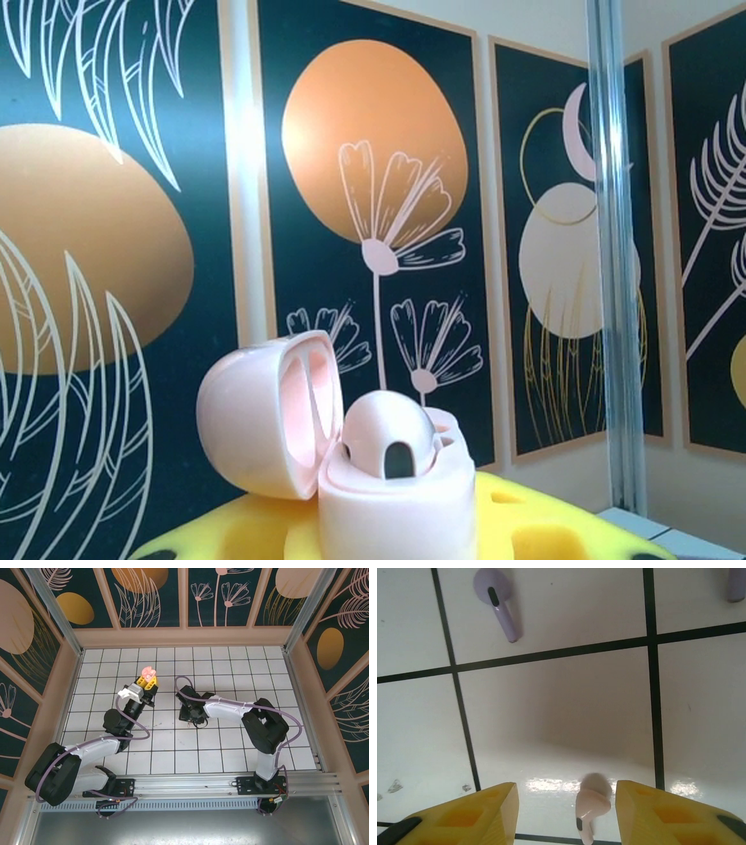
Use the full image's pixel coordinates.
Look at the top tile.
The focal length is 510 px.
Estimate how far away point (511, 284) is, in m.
0.75
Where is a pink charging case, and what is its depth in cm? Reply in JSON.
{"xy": [397, 525], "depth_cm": 5.7}
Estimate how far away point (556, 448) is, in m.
0.80
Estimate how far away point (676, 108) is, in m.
0.76
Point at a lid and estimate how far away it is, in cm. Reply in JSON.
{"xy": [263, 410], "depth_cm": 6.7}
